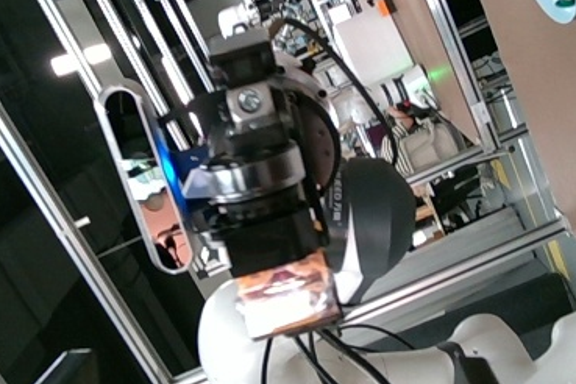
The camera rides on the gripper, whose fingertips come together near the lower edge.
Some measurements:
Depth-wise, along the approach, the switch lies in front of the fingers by 5.2cm.
